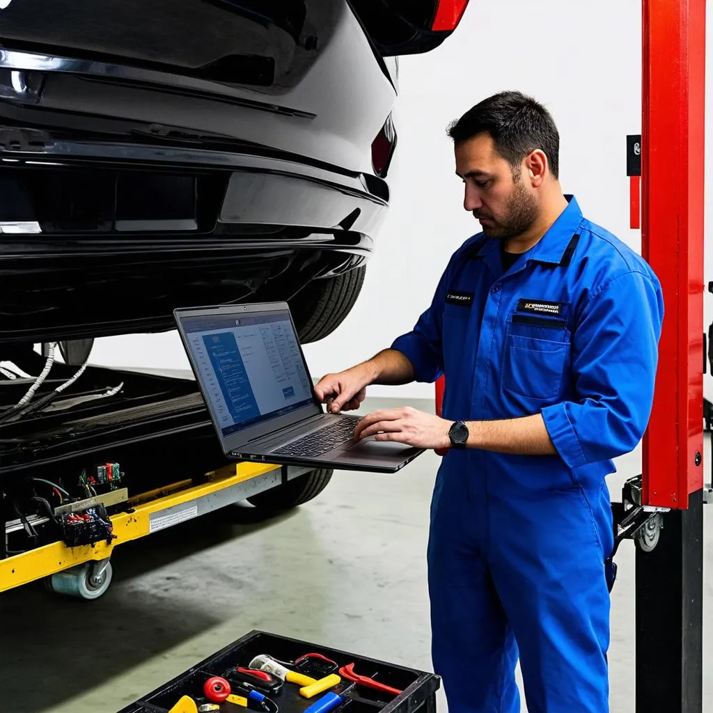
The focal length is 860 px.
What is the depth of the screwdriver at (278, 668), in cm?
150.5
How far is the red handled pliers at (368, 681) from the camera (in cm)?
147.2
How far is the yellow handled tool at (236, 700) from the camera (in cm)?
140.8
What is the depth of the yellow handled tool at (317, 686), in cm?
144.6
